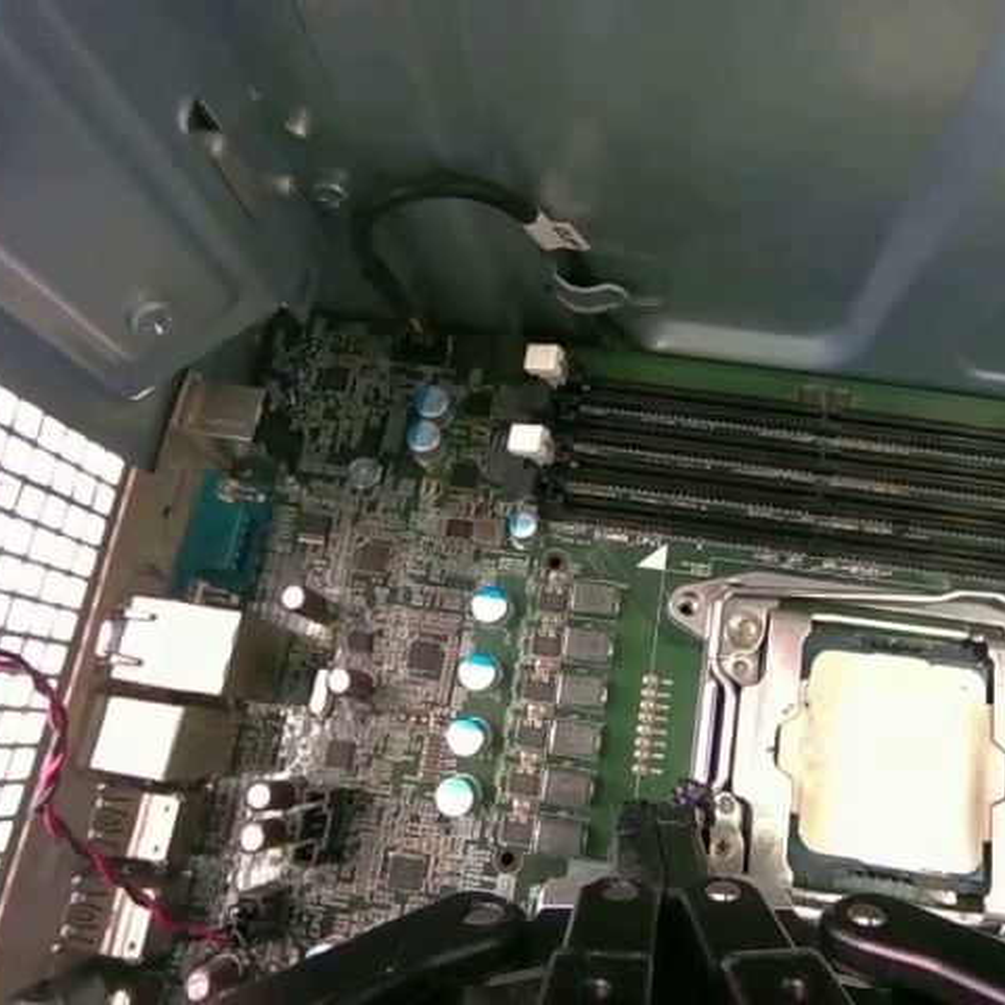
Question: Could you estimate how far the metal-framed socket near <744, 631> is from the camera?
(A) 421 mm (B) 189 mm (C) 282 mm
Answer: B

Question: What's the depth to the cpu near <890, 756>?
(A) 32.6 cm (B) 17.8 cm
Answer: B

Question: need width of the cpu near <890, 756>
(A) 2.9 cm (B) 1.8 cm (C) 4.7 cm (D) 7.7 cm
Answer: C

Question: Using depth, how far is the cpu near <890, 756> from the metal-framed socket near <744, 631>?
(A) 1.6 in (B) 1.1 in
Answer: A

